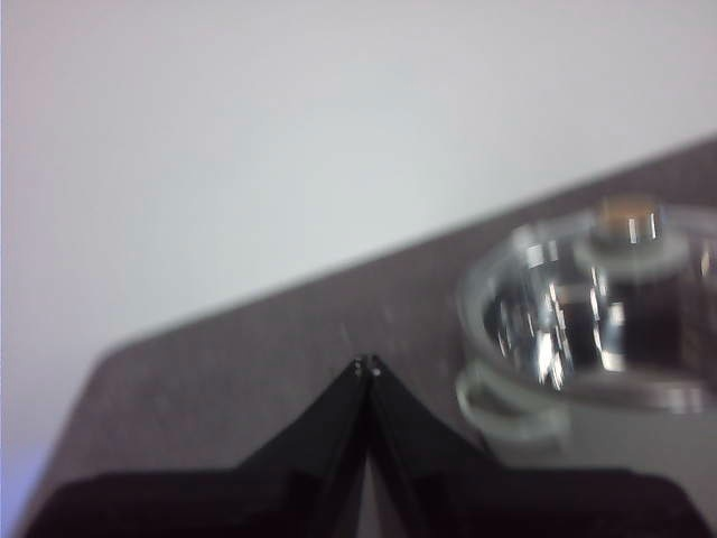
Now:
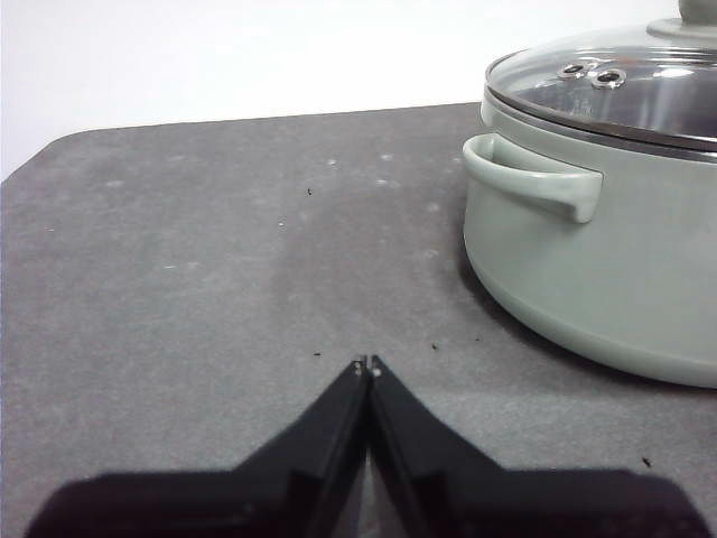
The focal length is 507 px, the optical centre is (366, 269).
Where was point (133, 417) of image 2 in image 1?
out of view
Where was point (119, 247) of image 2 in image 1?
hidden
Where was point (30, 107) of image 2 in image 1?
[70, 336]
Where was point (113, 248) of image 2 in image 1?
hidden
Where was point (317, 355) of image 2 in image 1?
out of view
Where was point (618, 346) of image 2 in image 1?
hidden
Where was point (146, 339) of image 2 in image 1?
out of view
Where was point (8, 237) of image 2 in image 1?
hidden
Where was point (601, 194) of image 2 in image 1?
[567, 421]
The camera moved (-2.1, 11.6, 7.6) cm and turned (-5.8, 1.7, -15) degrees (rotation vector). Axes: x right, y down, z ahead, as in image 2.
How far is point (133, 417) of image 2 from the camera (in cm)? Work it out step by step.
In image 1: out of view, so can't triangulate
Estimated depth ≈ 27.2 cm
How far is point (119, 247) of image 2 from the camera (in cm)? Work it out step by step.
In image 1: hidden, so can't triangulate
Estimated depth ≈ 42.5 cm
